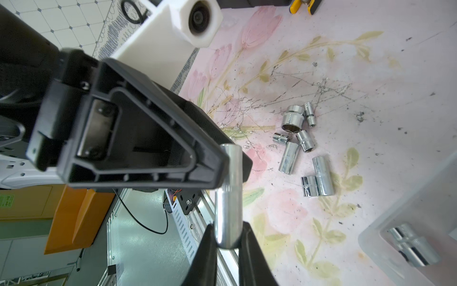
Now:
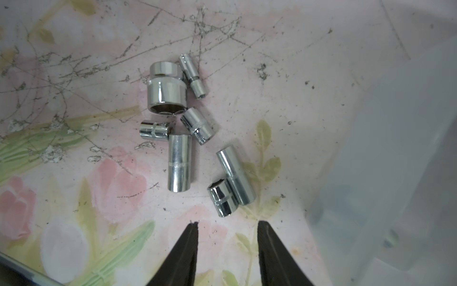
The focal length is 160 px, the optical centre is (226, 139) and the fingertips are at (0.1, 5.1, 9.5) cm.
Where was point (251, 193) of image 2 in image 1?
[329, 189]
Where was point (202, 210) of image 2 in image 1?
[294, 193]
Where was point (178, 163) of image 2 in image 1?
[286, 156]
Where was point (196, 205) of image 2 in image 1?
[291, 188]
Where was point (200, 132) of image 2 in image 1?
[304, 144]
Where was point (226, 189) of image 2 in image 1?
[312, 181]
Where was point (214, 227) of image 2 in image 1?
[299, 207]
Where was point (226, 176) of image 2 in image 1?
[315, 174]
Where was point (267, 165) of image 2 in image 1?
[349, 179]
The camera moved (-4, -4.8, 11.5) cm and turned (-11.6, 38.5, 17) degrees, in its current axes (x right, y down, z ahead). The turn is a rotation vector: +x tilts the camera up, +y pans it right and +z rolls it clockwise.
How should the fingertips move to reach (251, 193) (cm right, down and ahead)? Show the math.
Same point in image 1: (329, 189)
Lens distortion: small
Corrected for the turn = (329, 189) rotated by (11.6, -38.5, -17) degrees = (214, 138)
Shift in y = 138 − 193 = -55 px
Pixels from centre = 138 − 139 = -1 px
Depth = (focal length × move down − pixels from centre × move ahead) ÷ shift = (160 × (-4.8) − (-1) × 11.5) ÷ (-55) = (-768 − (-11.5)) ÷ (-55) = -756.5 ÷ (-55) = 13.8 cm
Right of the camera ≈ 2.1 cm
Down from the camera ≈ 4.3 cm
Offset = (right, down, depth) − fingertips = (2.1, 4.3, 13.8) − (0.1, 5.1, 9.5) = (2.0, -0.8, 4.3) cm
Would closing now pinch that exact spot? no
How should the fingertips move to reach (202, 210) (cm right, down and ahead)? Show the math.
Same point in image 1: (294, 193)
Lens distortion: small
Corrected for the turn = (294, 193) rotated by (11.6, -38.5, -17) degrees = (189, 152)
Shift in y = 152 − 210 = -58 px
Pixels from centre = 152 − 139 = 13 px
Depth = (focal length × move down − pixels from centre × move ahead) ÷ shift = (160 × (-4.8) − 13 × 11.5) ÷ (-58) = (-768 − 149.5) ÷ (-58) = -917.5 ÷ (-58) = 15.8 cm
Right of the camera ≈ -2.3 cm
Down from the camera ≈ 6.5 cm
Offset = (right, down, depth) − fingertips = (-2.3, 6.5, 15.8) − (0.1, 5.1, 9.5) = (-2.4, 1.4, 6.3) cm
Would closing now pinch that exact spot? no
